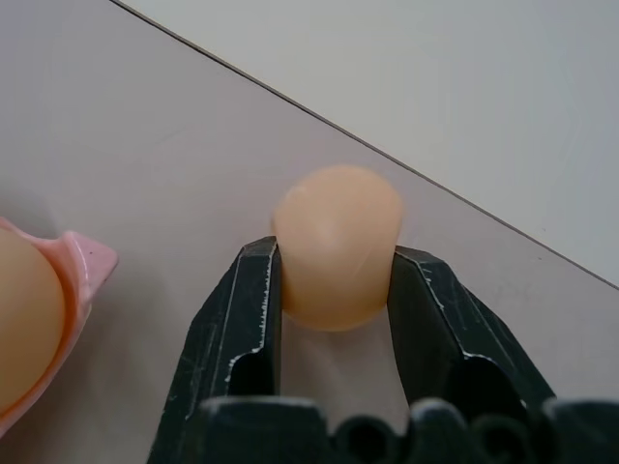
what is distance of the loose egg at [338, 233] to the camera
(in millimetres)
Roughly 84 mm.
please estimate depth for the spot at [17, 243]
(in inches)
The spot at [17, 243] sits about 3.3 in away.
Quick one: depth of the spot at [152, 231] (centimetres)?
Approximately 11.6 cm.
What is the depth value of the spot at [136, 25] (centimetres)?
Somewhere near 16.2 cm.
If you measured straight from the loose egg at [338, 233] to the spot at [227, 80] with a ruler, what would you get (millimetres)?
104 mm or so.
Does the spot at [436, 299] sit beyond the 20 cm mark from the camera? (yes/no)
no
